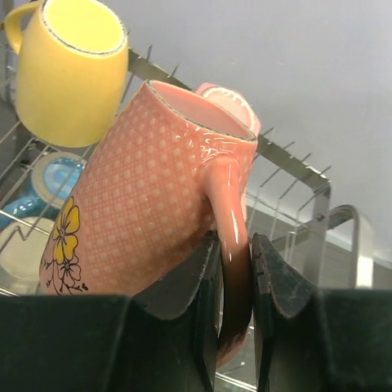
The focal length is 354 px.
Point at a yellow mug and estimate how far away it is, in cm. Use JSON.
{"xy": [70, 69], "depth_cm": 24.9}
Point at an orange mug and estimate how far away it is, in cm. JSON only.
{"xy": [149, 196], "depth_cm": 13.8}
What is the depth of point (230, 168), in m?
0.134
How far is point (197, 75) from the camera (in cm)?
59.2
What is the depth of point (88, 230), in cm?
15.0
